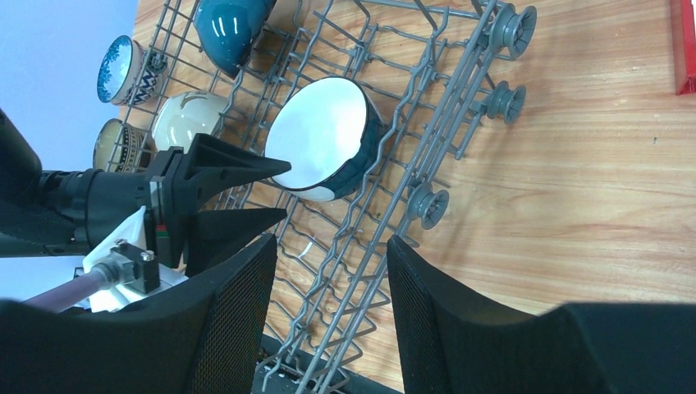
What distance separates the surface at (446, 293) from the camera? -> around 84 mm
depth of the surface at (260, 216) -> around 311 mm
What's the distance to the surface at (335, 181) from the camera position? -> around 288 mm
